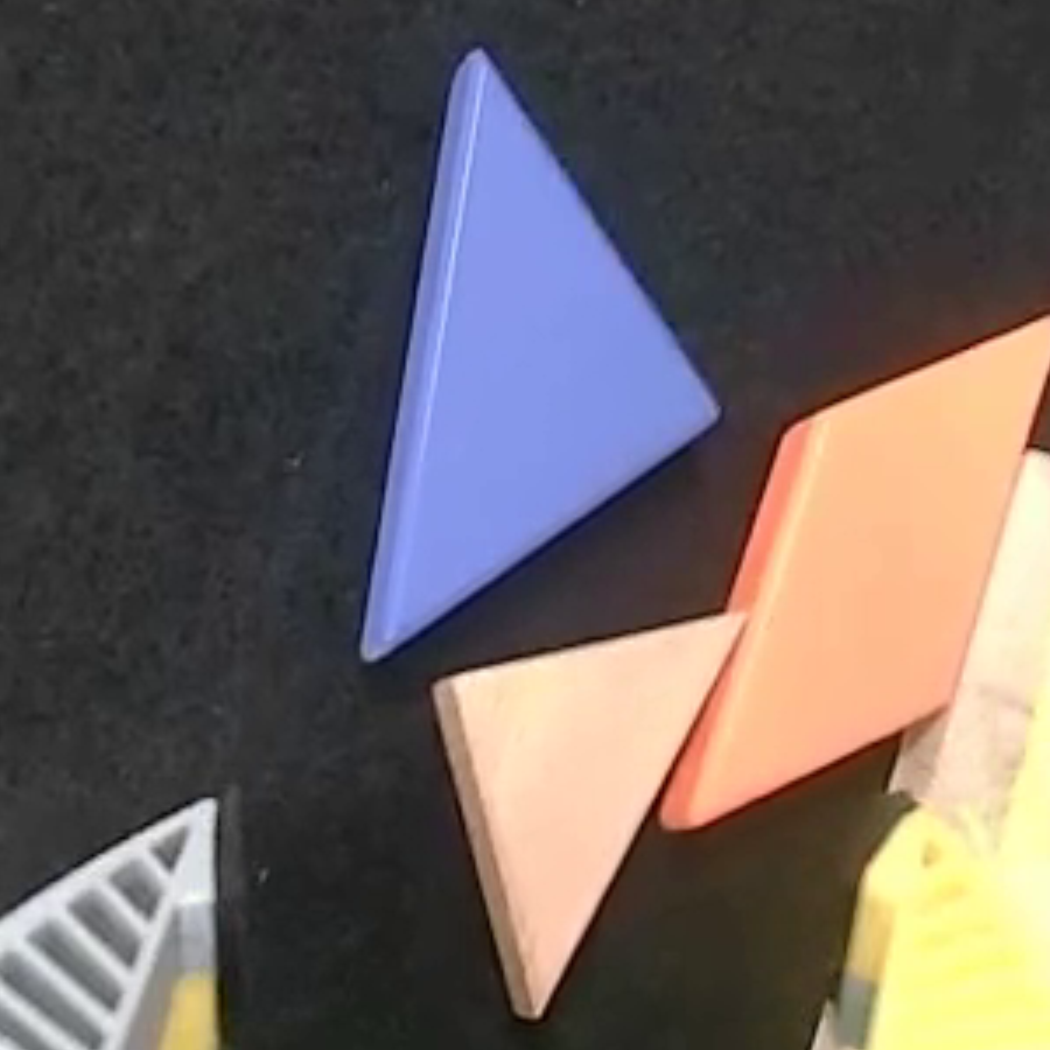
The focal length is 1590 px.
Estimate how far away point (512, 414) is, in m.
0.164
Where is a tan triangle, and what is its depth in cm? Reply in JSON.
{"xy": [582, 771], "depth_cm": 16.5}
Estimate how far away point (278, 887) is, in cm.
16.0
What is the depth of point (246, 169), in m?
0.172
